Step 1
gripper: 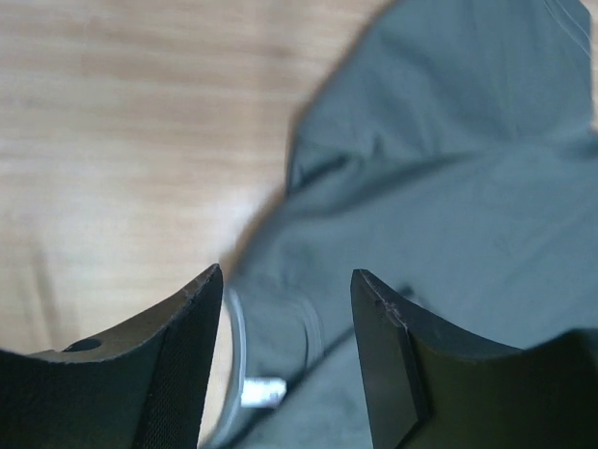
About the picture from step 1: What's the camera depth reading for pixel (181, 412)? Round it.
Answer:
4 in
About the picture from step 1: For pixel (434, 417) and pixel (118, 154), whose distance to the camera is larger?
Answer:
Pixel (118, 154)
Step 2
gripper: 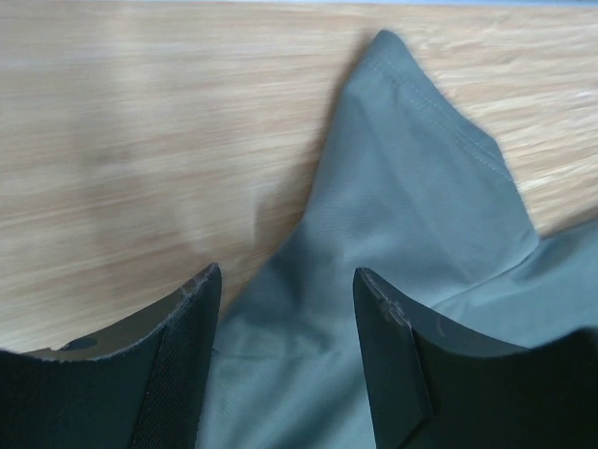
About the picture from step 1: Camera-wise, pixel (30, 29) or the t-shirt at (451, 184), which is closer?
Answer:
Pixel (30, 29)
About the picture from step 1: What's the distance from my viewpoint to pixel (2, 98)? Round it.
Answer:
7 in
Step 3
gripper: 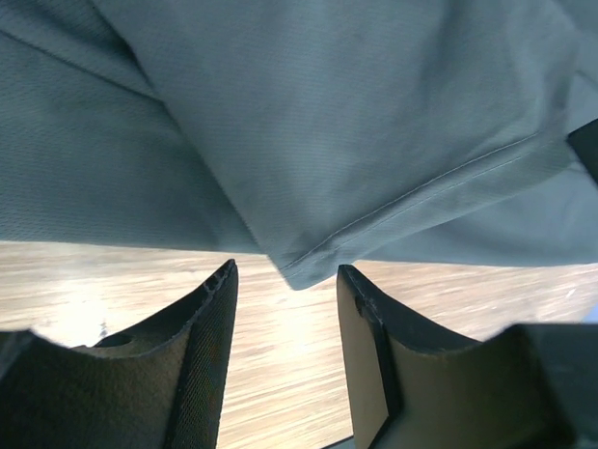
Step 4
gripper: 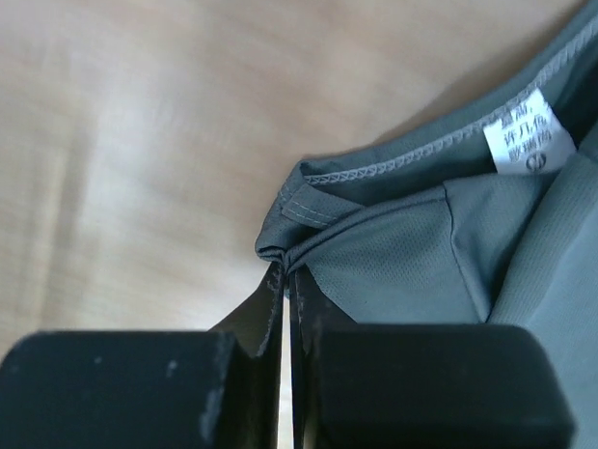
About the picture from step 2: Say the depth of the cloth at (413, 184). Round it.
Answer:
8 in
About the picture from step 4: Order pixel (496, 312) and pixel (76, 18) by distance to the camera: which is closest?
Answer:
Pixel (76, 18)
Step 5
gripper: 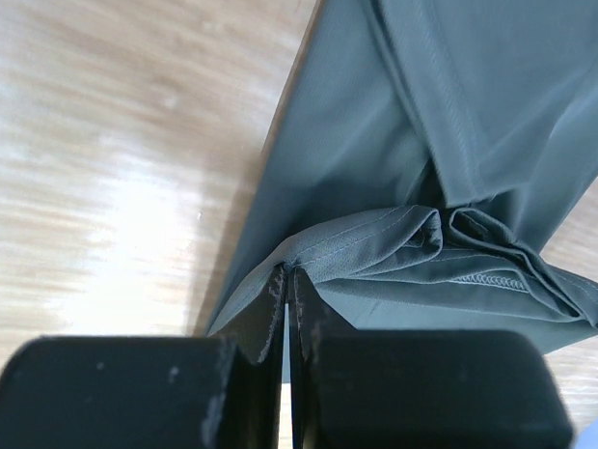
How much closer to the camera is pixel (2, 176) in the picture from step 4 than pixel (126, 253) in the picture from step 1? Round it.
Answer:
4 in
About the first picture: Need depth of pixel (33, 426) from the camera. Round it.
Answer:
2 in
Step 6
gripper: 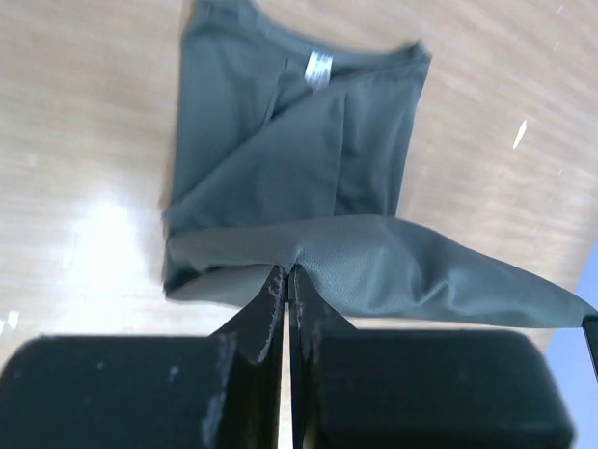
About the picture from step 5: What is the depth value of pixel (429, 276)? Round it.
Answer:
8 in
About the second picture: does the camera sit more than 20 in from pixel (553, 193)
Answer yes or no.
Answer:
No
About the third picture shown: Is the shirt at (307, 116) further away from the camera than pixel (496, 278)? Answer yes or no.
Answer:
No
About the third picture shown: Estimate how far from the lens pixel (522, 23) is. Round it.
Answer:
5 in
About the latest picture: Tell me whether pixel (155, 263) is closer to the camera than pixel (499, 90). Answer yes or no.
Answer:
Yes
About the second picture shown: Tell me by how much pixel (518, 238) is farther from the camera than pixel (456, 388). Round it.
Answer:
7 in
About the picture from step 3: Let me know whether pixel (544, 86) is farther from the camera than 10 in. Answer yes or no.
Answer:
No
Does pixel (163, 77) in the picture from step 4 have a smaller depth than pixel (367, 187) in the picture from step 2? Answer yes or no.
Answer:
Yes
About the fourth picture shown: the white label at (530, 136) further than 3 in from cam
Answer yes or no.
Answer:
Yes
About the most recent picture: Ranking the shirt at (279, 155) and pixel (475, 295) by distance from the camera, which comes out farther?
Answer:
The shirt at (279, 155)
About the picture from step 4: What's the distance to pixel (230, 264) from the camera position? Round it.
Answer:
6 in
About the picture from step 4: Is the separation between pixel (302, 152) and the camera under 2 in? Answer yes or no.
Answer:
No
